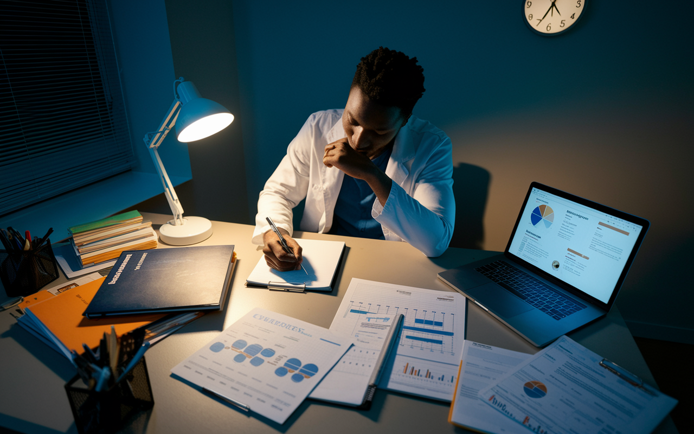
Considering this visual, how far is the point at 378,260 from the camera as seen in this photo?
1.22 metres

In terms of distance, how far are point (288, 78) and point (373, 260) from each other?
4.93 ft

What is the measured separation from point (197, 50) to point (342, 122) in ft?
3.50

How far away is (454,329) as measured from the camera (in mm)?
906

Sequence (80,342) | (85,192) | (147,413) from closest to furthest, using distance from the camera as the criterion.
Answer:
1. (147,413)
2. (80,342)
3. (85,192)

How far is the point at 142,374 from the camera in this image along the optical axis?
69cm

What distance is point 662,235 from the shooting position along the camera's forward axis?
6.46 feet

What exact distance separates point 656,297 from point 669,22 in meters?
1.42

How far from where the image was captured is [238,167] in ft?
8.24

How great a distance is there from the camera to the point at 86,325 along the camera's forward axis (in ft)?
2.88

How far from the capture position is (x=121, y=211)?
5.37 feet

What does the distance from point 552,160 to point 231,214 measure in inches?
77.9

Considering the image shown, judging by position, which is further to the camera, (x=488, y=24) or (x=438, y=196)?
(x=488, y=24)

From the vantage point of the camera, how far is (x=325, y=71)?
7.19ft

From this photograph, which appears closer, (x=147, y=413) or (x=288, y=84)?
(x=147, y=413)

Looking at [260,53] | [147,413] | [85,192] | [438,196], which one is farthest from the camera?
[260,53]

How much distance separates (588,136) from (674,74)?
0.42 m

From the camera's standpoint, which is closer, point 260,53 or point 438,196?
point 438,196

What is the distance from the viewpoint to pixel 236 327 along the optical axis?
89 centimetres

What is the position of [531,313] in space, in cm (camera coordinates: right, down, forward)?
(47, 25, 96)

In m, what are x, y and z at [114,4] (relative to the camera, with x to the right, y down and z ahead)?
(-1.11, -1.02, 1.78)

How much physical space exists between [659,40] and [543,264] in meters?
1.41

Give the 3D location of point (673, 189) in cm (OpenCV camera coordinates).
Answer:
(166, -14, 190)
